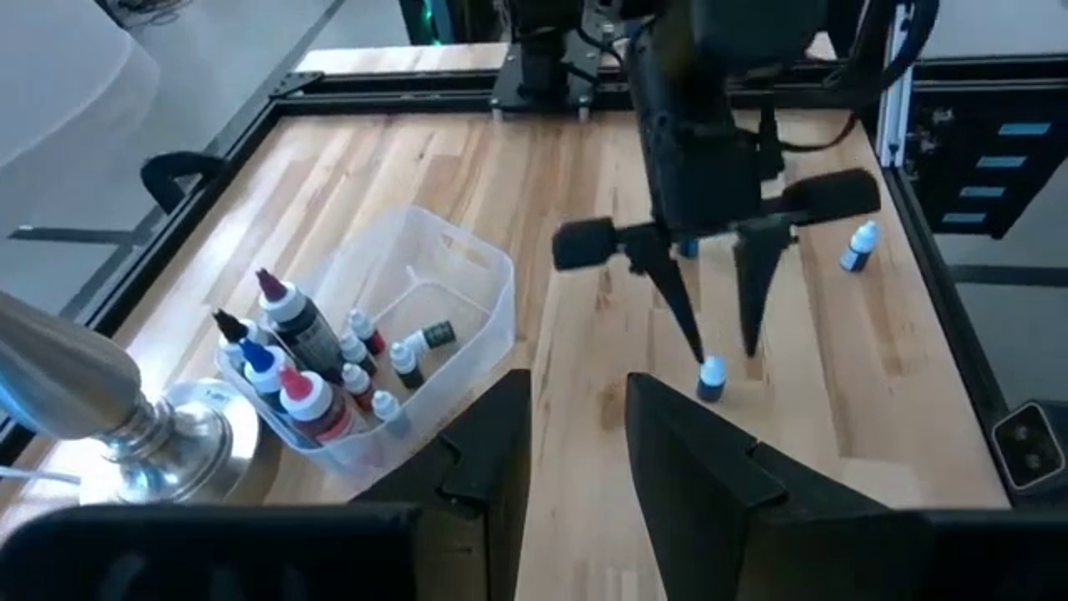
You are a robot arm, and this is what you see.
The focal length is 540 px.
Query: How broad is the bottle at 302,328? In centimeters, please. Roughly is fine. Format: JSON
Result: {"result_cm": 3}
Query: What distance is there between the red nozzle at 272,286 and the bottle at 302,328? In centimeters, please. Roughly is fine. Format: JSON
Result: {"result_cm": 4}
Query: distance from camera to the bottle at 302,328? In centimeters, please. Roughly is fine. Format: JSON
Result: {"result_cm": 39}
